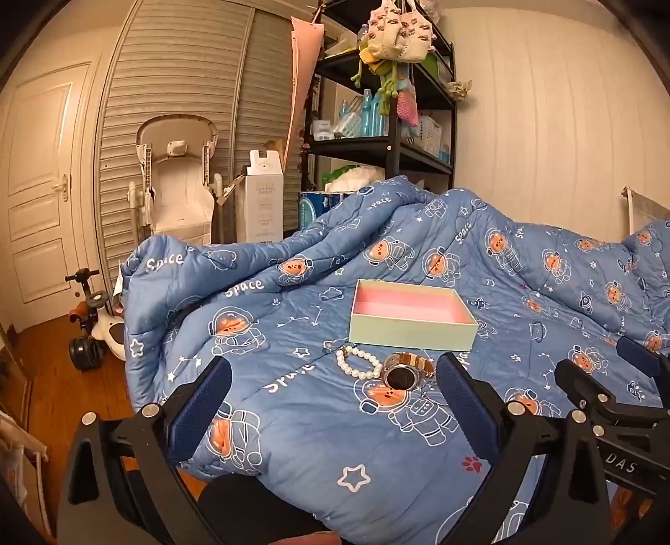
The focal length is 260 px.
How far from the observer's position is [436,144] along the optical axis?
118.9cm

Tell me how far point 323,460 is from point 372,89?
1287mm

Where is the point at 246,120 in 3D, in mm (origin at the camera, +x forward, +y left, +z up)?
(1401, 588, 1084)

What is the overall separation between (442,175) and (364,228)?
116.5cm

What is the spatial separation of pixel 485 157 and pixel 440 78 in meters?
0.548

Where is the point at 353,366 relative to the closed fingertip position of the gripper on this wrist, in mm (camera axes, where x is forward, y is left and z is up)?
(195, -25, -75)

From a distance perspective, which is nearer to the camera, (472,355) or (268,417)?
(268,417)

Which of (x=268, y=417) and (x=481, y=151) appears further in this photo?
(x=481, y=151)

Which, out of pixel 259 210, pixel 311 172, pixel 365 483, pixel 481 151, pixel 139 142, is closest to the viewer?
pixel 365 483

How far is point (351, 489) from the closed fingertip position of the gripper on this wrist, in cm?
14.2

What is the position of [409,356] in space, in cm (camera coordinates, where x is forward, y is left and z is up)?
(33.4, -10.4, -10.2)

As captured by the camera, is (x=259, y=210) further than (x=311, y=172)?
No

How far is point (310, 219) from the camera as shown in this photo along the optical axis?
809mm

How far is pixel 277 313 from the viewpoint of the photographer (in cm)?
42.9

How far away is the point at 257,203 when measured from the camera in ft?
2.325

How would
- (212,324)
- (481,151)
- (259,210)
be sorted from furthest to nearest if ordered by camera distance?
(481,151)
(259,210)
(212,324)

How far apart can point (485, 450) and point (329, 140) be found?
1165mm

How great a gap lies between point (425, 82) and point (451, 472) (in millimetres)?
1449

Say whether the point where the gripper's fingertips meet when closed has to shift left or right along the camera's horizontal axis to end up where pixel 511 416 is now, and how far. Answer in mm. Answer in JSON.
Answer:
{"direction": "right", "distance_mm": 54}

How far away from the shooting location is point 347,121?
3.230 feet

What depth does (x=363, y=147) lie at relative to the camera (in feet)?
2.977

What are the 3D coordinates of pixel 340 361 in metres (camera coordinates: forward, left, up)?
(0.325, -0.008, -0.103)

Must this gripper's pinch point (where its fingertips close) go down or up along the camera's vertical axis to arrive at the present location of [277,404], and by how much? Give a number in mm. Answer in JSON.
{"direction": "down", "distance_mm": 93}

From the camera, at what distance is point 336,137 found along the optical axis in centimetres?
104.9

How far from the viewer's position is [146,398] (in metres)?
0.285

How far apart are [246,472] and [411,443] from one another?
0.167 m

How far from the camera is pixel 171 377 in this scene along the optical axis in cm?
28.4
